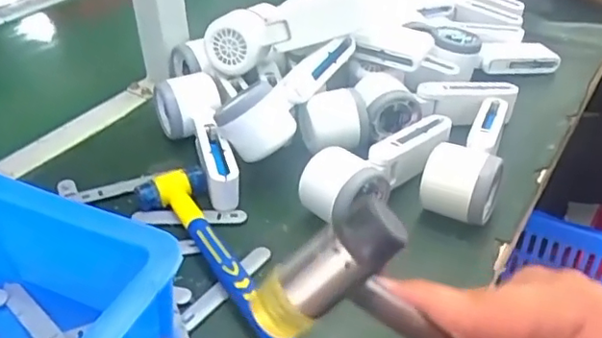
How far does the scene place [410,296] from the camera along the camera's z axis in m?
0.243

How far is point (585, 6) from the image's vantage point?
0.873 metres

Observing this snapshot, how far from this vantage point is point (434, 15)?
2.391 feet

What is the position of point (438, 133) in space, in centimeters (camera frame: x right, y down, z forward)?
(12.5, -3.2, 54.0)

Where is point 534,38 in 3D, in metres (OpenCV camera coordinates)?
(0.300, -0.168, 0.763)

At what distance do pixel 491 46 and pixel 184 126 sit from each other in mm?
369

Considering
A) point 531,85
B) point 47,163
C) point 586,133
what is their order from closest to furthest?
point 47,163
point 531,85
point 586,133

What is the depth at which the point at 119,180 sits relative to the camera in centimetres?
54.2

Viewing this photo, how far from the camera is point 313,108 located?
1.803ft

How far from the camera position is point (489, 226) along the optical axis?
0.489m

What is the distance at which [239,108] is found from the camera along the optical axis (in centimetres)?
51.1

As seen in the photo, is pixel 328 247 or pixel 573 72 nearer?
pixel 328 247

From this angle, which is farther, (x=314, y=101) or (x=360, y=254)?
(x=314, y=101)

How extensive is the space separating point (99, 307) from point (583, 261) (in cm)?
84.9

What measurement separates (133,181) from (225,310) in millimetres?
166

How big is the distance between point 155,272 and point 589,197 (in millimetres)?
816

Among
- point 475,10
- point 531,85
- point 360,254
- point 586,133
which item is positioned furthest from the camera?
point 586,133

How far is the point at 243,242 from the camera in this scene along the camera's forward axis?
0.494m

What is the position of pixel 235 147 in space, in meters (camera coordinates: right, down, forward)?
(-0.058, -0.019, 0.522)

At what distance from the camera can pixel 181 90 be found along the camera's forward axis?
0.572 metres

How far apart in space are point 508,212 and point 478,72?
0.235 metres

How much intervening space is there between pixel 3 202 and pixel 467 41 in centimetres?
50.5

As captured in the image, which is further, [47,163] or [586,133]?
[586,133]
